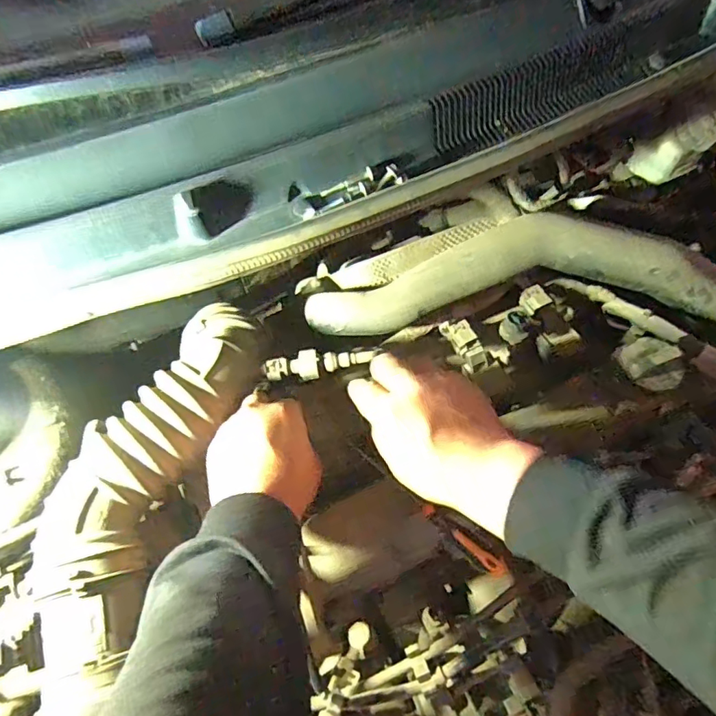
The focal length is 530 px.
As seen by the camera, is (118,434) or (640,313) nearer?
(118,434)

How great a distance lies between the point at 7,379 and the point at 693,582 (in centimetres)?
60.1

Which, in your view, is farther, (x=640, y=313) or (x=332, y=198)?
(x=640, y=313)

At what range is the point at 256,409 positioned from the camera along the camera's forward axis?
45.9 centimetres

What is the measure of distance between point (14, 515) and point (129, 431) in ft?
0.45

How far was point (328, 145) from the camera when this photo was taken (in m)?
0.48

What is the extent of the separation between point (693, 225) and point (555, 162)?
21.1cm

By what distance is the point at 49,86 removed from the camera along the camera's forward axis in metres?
0.45

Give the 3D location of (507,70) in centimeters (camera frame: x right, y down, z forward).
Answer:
(14.7, -28.2, 51.4)

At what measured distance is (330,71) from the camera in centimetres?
47.9

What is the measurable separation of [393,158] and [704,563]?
1.293 feet

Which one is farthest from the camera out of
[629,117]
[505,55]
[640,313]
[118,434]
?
[629,117]

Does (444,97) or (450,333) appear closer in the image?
(444,97)

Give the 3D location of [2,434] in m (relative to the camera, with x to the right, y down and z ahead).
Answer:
(-0.339, 0.073, 0.500)

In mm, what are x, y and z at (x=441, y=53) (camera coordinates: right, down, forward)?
(80, -291, 502)

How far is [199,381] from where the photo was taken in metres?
0.48

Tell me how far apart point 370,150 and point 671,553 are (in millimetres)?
395

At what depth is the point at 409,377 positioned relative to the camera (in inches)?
17.27

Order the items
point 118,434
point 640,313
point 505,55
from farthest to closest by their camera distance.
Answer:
point 640,313 → point 505,55 → point 118,434

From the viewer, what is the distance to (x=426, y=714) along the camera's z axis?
448 mm

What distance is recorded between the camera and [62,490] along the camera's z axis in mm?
446

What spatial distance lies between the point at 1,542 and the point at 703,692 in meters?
0.55

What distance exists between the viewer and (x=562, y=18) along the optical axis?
1.691 ft
